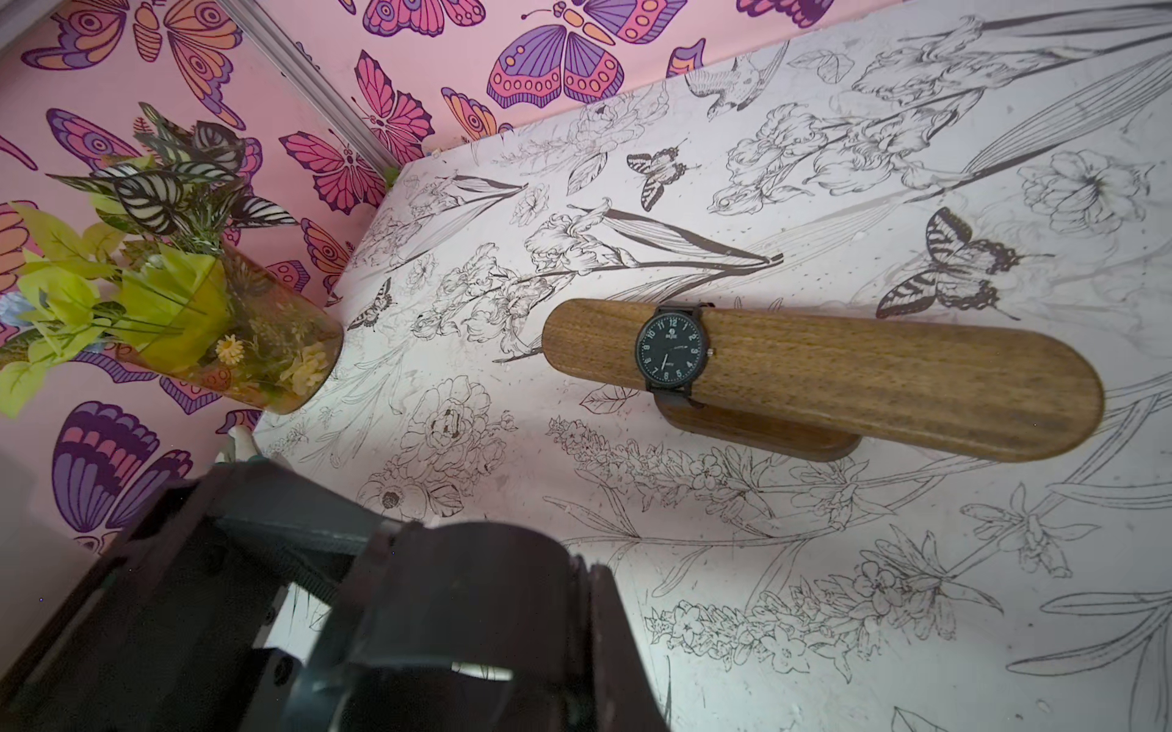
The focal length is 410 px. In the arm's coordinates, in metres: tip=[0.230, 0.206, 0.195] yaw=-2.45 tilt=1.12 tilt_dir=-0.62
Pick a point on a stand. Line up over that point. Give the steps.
Stand: at (888, 381)
Going straight down, the gripper lands at: (577, 593)
Offset right in the picture ≈ 0.097 m
Offset up in the picture ≈ 0.082 m
Picture right, in the arm's axes = (cos(yaw), sin(yaw)) = (cos(-2.45), sin(-2.45)) = (-0.770, -0.638)
Picture up, in the arm's axes = (-sin(yaw), cos(yaw)) = (0.638, -0.770)
Move = offset right × picture right + offset up × picture up = 0.097 × (-0.770, -0.638) + 0.082 × (0.638, -0.770) = (-0.022, -0.125) m
Goal = tip + move = (0.230, 0.206) + (-0.022, -0.125) = (0.208, 0.081) m
Length of the move = √((-0.022)² + (-0.125)²) = 0.127 m
Lined up to begin with (within 0.02 m)? 0.127 ≥ 0.02, so no
